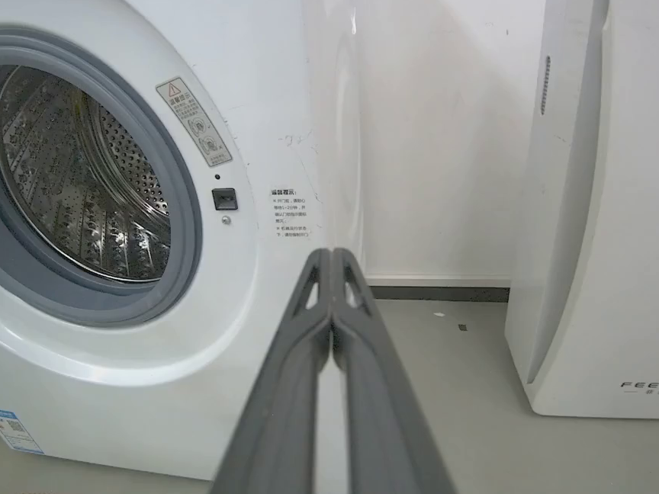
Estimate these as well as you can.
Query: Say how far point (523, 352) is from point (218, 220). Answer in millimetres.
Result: About 595 millimetres.
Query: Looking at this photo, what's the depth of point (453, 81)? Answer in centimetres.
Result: Depth: 72.5 centimetres.
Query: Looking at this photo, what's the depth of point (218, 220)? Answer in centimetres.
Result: I'd say 37.5 centimetres.
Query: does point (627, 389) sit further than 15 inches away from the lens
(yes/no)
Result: Yes
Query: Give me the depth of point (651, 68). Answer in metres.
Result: That's 0.382 metres.
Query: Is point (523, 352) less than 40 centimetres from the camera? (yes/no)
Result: No
